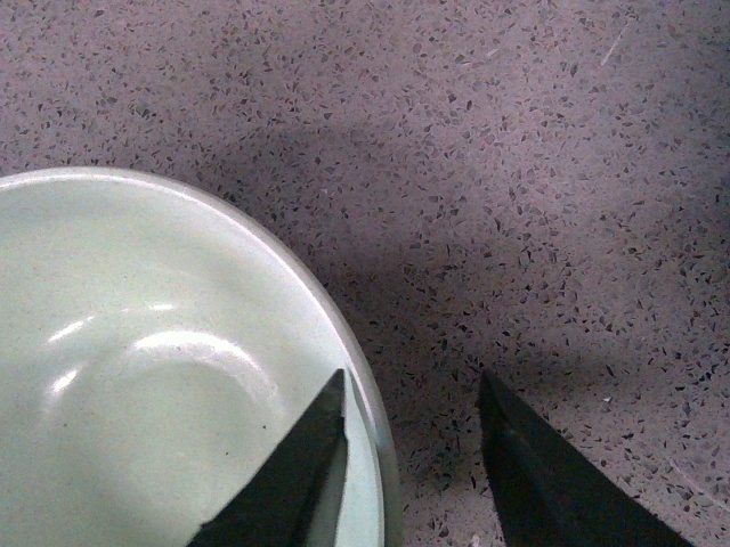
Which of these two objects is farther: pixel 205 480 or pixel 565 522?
pixel 205 480

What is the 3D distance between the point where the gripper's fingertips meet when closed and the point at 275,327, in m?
0.041

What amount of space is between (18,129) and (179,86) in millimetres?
62

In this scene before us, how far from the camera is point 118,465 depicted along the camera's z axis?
0.437 ft

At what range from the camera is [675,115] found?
0.451 ft

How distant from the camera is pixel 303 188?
14.6 centimetres

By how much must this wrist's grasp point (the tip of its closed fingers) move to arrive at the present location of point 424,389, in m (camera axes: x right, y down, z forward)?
(0.009, 0.009, 0.030)

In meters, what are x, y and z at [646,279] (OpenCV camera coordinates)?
(0.081, 0.000, 0.130)

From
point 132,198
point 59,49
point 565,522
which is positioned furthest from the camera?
point 59,49

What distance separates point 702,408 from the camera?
12.2 centimetres

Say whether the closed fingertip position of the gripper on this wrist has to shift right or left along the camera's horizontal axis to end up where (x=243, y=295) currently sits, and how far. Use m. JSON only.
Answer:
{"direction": "left", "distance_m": 0.039}

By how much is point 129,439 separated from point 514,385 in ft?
0.375

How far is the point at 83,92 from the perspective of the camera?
0.532 ft

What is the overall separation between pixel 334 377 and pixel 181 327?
0.209ft

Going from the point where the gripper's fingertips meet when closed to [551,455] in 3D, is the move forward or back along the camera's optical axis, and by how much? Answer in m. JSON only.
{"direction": "back", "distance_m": 0.028}

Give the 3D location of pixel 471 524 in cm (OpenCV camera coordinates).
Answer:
(2.9, 6.7, 12.2)

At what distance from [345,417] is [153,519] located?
0.276 feet

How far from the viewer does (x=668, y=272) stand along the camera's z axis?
12.9 cm

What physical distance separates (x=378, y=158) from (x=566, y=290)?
7.0cm

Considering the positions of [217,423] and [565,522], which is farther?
[217,423]

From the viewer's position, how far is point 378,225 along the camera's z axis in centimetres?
14.1

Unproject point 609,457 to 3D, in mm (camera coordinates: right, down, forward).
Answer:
(66, 49, 122)

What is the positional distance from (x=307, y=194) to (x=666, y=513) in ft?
0.443

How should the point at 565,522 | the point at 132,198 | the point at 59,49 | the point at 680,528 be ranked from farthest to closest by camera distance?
the point at 59,49 > the point at 680,528 > the point at 132,198 > the point at 565,522

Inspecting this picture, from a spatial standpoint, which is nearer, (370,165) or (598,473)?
(598,473)

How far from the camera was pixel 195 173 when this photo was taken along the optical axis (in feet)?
0.496

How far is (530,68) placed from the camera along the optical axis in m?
0.145
